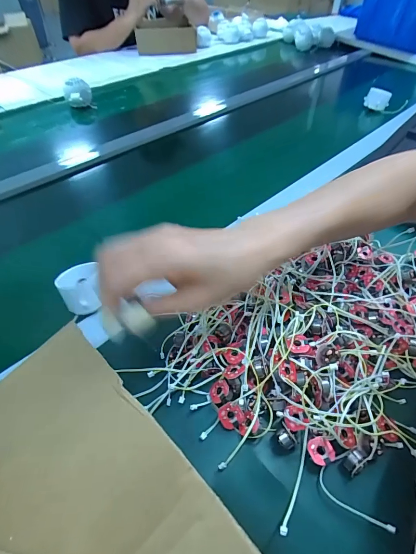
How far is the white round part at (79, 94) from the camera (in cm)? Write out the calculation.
Edges: (78, 77), (78, 108)
Physical size ≈ 7.3 cm
Size in pixels = 108 - 77 = 31 px
Focal length ≈ 320 px
Depth = focal length × physical size / size in pixels = 320 × 7.3 / 31 = 75.4 cm
